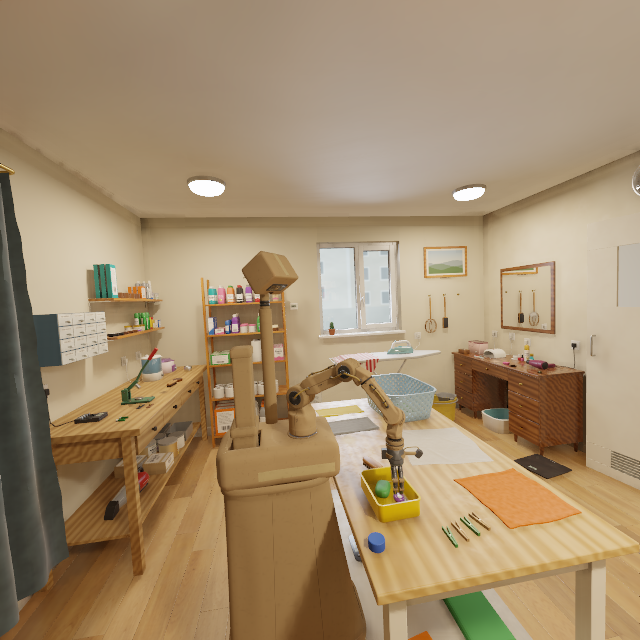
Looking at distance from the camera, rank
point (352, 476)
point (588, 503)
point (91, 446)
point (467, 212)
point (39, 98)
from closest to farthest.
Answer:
point (352, 476) < point (39, 98) < point (91, 446) < point (588, 503) < point (467, 212)

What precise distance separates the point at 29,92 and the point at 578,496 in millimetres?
4015

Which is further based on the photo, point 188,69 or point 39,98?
point 39,98

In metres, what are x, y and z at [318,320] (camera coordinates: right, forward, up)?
(-0.018, 3.704, -0.006)

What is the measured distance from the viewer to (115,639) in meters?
1.403

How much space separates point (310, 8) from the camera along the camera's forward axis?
41.24 inches

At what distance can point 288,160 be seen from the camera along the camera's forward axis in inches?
85.08

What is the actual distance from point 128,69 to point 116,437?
5.752 ft

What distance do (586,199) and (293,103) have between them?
8.846 ft

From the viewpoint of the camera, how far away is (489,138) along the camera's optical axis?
6.524 ft

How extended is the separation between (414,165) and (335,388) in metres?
2.543

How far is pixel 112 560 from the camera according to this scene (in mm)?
1847

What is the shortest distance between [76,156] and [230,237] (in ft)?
5.339

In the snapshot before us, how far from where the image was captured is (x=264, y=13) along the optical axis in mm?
1058

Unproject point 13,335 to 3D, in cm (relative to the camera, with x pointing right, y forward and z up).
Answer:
(-138.9, 138.7, -7.0)

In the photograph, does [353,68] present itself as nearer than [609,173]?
Yes

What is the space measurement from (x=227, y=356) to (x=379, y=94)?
2623 millimetres

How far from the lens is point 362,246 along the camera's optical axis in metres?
3.802

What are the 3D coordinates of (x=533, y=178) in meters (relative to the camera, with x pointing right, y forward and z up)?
(1.907, 2.735, 1.264)

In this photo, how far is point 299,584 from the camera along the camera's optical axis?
42.45 inches

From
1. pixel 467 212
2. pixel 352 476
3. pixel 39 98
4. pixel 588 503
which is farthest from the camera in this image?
pixel 467 212

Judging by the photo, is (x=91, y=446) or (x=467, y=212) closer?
(x=91, y=446)

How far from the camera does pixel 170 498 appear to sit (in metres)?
2.422
